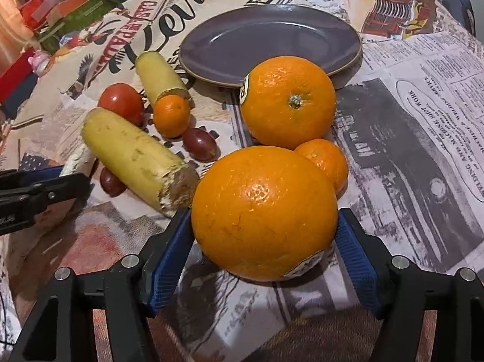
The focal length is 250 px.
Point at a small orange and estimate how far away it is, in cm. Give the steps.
Position in the image: (321, 152)
Edge pixels: (309, 141), (347, 180)
Size in pixels = sqrt((347 - 309)^2 + (180 - 141)^2) = 54 px
Real size: about 3.2 cm
Distance from the camera = focal length * real size / size in pixels = 250 * 3.2 / 54 = 14.8 cm
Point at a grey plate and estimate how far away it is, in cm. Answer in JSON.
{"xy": [221, 51], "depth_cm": 25.7}
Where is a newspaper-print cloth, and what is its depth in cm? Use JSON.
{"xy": [429, 129], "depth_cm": 16.4}
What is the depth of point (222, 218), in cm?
9.0
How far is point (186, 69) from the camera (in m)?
0.216
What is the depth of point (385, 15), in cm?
29.0
